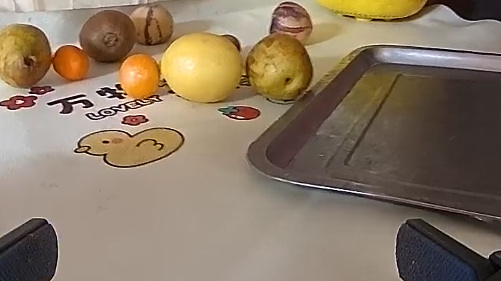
Please say whether the green pear appears left or right of the bare metal tray near column 431, row 134 in the photo.
left
With the gripper camera view in mind, would the yellow lemon be narrower than 15 centimetres? True or false?
true
From the camera's view, does the green pear sit to the right or to the left of the brown kiwi?
left
Which way across the photo must the brown kiwi be dragged so that it reaches the yellow lemon? Answer right or left.
right
Starting at the green pear in the picture, would you move down or up to reach the bare metal tray near column 431, row 134?
down
Regarding the picture, is the bare metal tray near column 431, row 134 down or up from the yellow lemon?
down
Image-space vertical direction needed to move the brown kiwi onto the bare metal tray near column 431, row 134: up or down?
down
